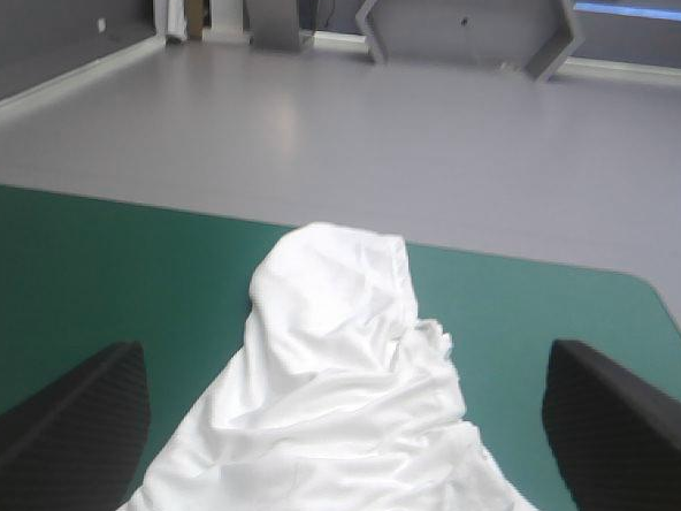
estimated depth of the point at (165,337) = 51.3 cm
estimated depth of the point at (635,338) = 60.3 cm
estimated depth of the point at (612,346) = 58.4 cm
estimated depth of the point at (381,501) = 39.8 cm
estimated depth of the point at (190,383) = 47.1 cm
